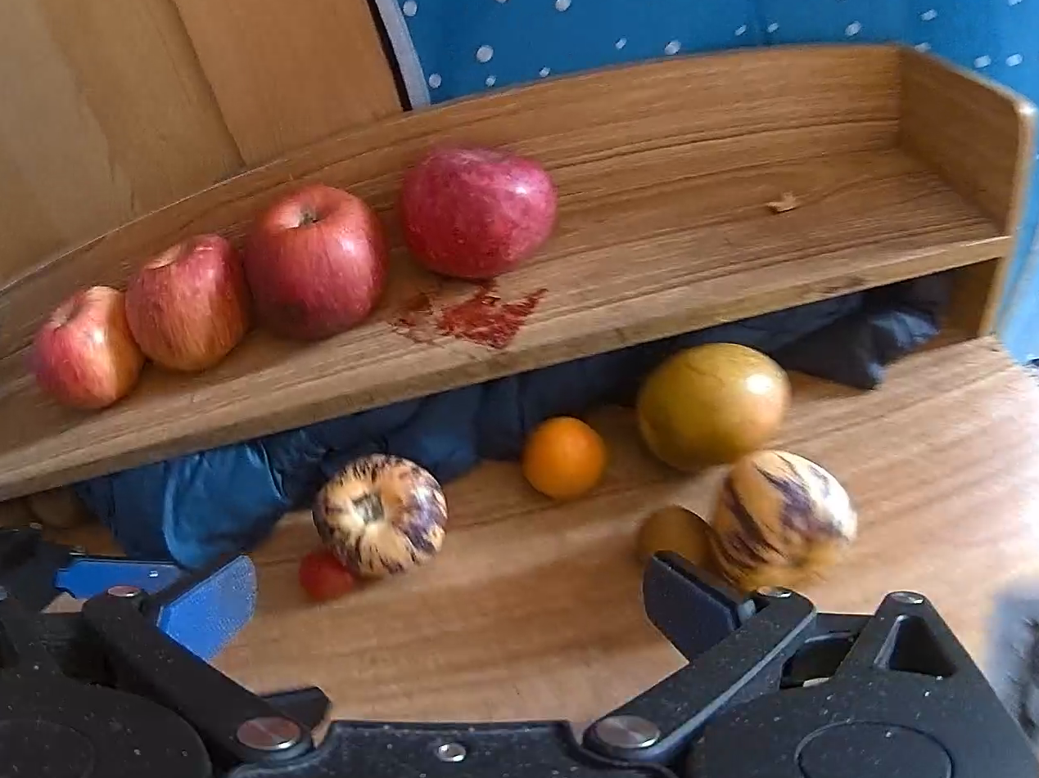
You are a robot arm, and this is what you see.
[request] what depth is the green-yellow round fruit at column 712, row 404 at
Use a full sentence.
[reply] Looking through the camera, the green-yellow round fruit at column 712, row 404 is about 0.223 m away.
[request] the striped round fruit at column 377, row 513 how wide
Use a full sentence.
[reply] From the image, the width of the striped round fruit at column 377, row 513 is estimated at 0.052 m.
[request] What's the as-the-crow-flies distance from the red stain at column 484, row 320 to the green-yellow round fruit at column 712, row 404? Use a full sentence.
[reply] The segment joining the red stain and the green-yellow round fruit at column 712, row 404 has a length of 0.101 m.
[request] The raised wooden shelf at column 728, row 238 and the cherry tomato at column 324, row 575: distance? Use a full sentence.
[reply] Going straight from the raised wooden shelf to the cherry tomato covers 0.235 m.
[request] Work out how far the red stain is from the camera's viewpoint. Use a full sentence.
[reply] The red stain lies at roughly 0.258 m from the camera.
